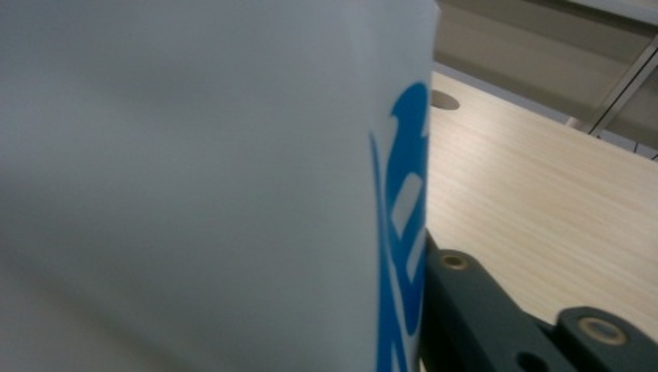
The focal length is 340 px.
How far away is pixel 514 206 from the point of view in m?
0.243

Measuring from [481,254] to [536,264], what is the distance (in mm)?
35

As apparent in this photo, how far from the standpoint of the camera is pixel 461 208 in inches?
9.06

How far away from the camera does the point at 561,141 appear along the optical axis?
342 mm

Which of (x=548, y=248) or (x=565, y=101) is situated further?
(x=565, y=101)

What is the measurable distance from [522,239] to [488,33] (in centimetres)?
110.0

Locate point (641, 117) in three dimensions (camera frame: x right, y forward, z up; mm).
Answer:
(937, 1002, 206)

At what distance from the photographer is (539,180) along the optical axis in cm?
27.7

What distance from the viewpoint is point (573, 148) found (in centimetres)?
33.7

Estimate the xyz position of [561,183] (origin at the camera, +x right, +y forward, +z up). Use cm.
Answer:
(19.4, 27.9, 0.2)

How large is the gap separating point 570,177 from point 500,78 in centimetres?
100.0

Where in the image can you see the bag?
(202, 169)

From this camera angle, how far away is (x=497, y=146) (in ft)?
1.014

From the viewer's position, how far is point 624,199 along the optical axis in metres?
0.279

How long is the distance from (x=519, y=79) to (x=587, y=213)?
1.037m

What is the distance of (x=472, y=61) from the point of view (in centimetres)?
116.2

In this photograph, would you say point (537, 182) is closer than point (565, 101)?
Yes

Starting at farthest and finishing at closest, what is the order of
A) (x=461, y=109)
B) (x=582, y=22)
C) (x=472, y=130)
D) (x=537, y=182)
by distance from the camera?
(x=582, y=22), (x=461, y=109), (x=472, y=130), (x=537, y=182)
